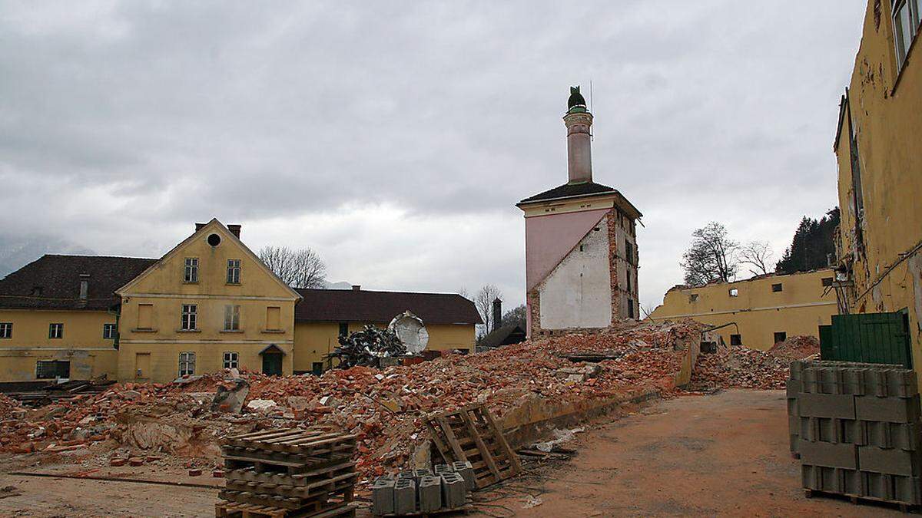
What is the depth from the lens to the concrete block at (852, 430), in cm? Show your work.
Edges: (838, 432), (867, 432)
Actual size across the line of sight: about 31.7 cm
Apparent size = 867 - 838 = 29 px
Focal length: about 670 px
Depth = focal length * actual size / apparent size = 670 * 31.7 / 29 = 732.4 cm
